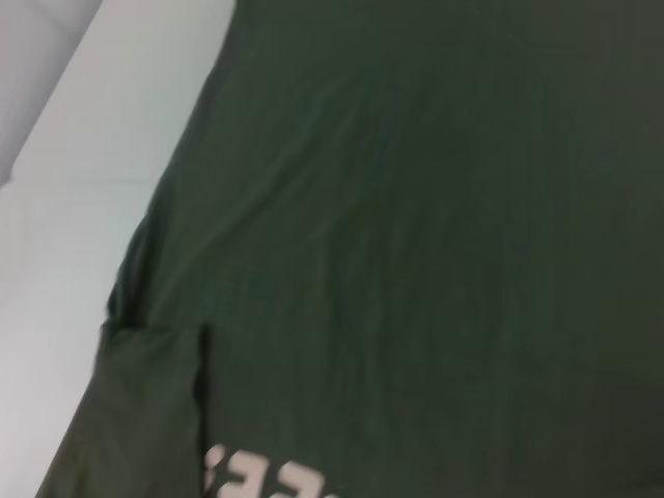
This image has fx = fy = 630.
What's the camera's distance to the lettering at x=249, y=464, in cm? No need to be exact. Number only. 41
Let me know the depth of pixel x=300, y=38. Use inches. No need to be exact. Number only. 24
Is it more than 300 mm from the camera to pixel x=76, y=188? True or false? True
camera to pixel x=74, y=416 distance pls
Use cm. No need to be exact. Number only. 50
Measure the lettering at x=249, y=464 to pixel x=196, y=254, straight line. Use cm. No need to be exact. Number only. 19
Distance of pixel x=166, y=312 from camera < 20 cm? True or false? False
